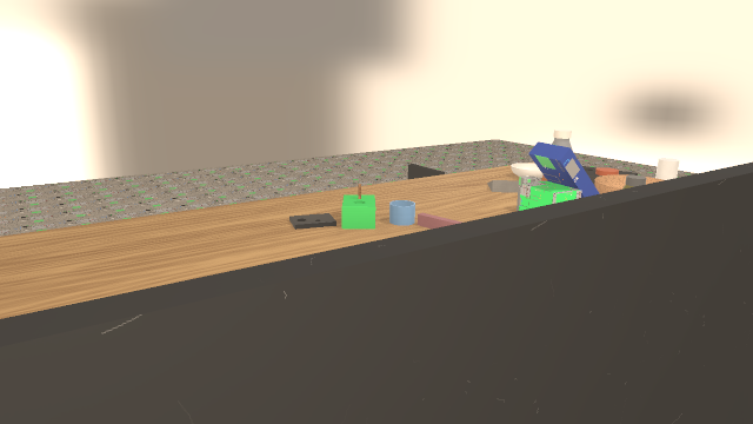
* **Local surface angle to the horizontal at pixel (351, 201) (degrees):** 1
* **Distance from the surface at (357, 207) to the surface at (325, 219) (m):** 0.068
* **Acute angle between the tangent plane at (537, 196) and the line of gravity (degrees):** 1
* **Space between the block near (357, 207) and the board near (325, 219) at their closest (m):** 0.010
